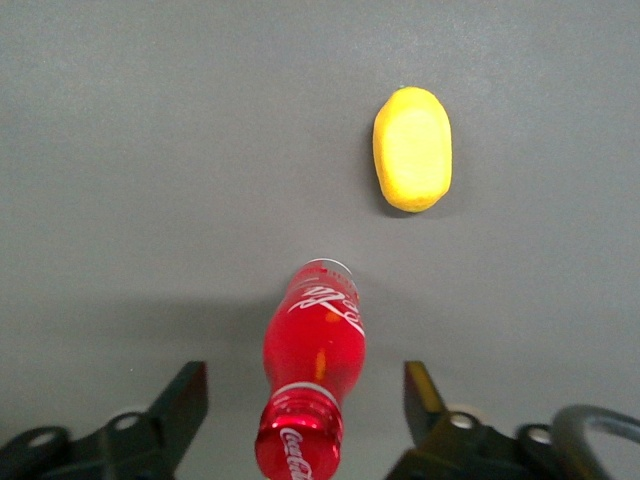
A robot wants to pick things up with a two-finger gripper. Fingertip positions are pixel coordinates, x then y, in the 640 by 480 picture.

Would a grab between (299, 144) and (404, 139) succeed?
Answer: No

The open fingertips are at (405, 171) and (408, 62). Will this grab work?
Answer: No

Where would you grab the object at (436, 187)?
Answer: [[357, 156], [455, 149]]

